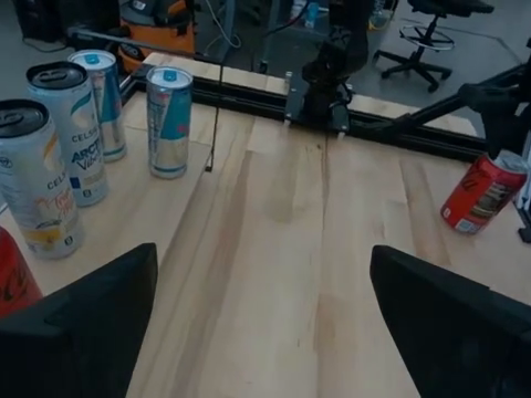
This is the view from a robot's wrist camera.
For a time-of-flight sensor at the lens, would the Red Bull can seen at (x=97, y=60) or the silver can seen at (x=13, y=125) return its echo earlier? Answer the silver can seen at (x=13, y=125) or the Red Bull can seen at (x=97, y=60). the silver can
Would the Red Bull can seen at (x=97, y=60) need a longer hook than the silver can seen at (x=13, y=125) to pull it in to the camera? yes
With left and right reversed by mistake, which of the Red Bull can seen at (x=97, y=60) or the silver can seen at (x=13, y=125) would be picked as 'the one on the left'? the Red Bull can
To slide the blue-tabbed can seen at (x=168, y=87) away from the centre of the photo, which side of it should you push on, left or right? right
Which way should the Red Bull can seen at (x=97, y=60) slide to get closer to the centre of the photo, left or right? right
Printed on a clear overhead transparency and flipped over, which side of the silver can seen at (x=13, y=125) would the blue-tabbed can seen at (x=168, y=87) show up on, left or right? left
